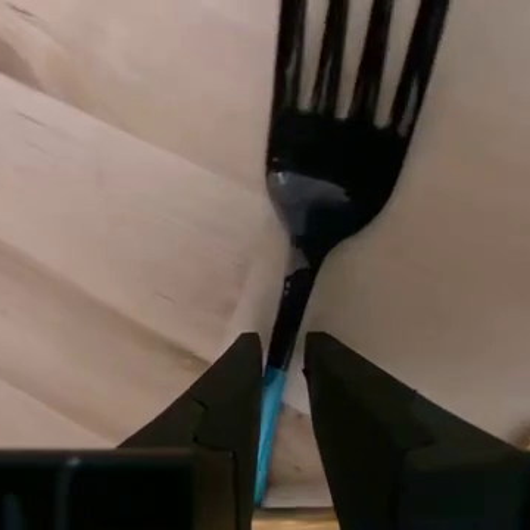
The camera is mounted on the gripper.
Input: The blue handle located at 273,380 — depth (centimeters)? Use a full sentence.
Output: The camera sees the blue handle located at 273,380 at a depth of 9.5cm.
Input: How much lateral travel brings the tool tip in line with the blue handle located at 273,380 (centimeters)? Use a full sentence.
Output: The lateral offset of the blue handle located at 273,380 from the gripper fingertips is 0.5cm left.
